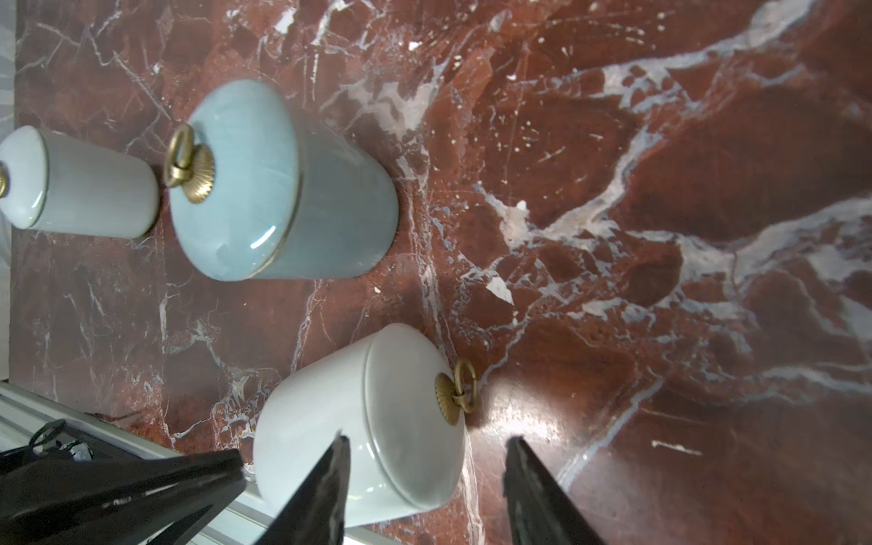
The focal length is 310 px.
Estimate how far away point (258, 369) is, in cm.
24.2
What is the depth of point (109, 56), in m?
0.341
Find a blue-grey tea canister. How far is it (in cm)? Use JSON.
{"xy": [283, 201], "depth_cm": 11.5}
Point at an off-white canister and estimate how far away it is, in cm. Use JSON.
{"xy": [364, 394], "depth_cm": 11.7}
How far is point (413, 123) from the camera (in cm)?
19.0
